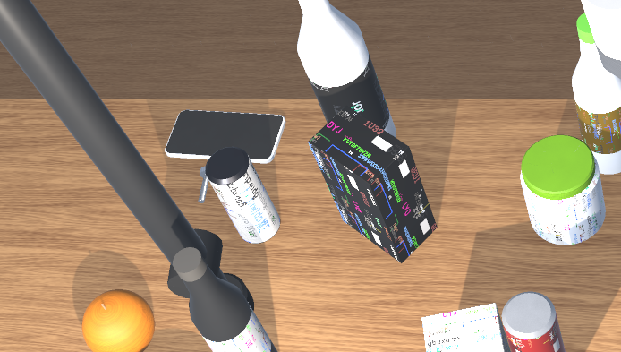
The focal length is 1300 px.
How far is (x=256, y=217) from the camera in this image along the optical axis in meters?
1.535

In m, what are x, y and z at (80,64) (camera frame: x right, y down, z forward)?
(-0.501, -0.241, 2.841)

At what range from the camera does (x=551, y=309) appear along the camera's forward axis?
1270 mm

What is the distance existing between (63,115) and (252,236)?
407 mm

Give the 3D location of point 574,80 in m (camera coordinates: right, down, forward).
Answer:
(0.286, -0.104, 1.410)

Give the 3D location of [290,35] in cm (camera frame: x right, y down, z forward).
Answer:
(-4.2, -29.4, 272.3)

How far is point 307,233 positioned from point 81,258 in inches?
11.57

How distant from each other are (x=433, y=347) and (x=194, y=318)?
252 mm

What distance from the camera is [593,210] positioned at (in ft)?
4.667

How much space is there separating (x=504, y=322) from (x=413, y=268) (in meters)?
0.236

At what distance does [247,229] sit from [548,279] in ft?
1.180

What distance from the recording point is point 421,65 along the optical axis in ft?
8.458

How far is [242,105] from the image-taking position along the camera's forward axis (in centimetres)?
171.9

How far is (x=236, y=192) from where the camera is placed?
149.1cm

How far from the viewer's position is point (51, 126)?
1790mm

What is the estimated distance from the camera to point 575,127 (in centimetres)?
155.3

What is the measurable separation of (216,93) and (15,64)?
0.515 m

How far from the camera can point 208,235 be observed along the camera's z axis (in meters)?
1.444
